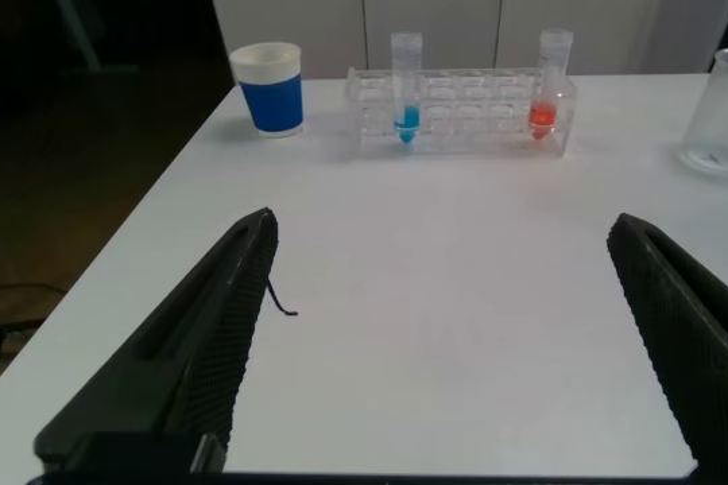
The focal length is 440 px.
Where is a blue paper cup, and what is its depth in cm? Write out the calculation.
Pixel: (267, 66)
Edge pixels: (265, 43), (269, 136)
Span in the image = √((269 - 265)² + (136 - 43)²) = 93 px
Physical span ≈ 10.7 cm
Depth = focal length · physical span / span in the image = 440 · 10.7 / 93 = 50.6 cm
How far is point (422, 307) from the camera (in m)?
0.320
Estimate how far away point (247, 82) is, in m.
0.479
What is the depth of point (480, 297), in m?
0.327
